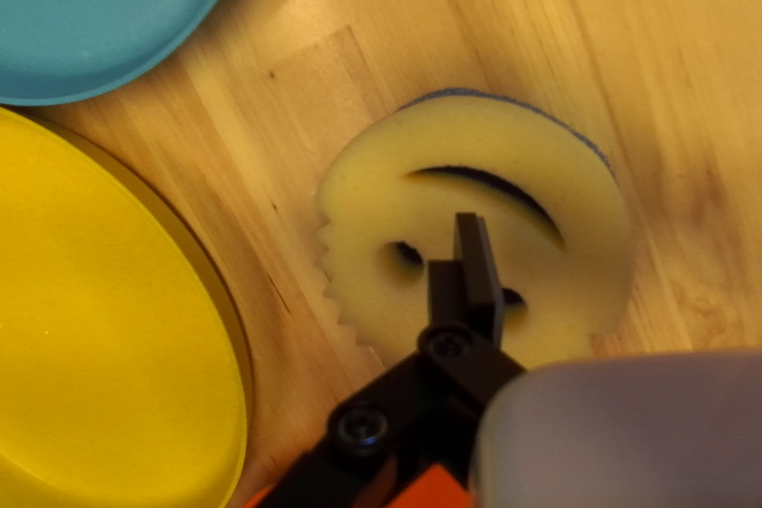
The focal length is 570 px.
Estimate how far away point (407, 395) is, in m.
0.100
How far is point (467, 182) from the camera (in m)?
0.171
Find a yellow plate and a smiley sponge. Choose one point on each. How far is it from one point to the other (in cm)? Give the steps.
Yellow plate: pixel (74, 352), depth ≈ 29.4 cm
Smiley sponge: pixel (469, 152), depth ≈ 16.6 cm
Gap across the image ≈ 20.8 cm
Depth gap = 29.4 - 16.6 = 12.8 cm
Total distance = √(gap across the image² + depth gap²) = √(20.8² + 12.8²) = 24.4 cm
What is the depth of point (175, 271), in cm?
25.6
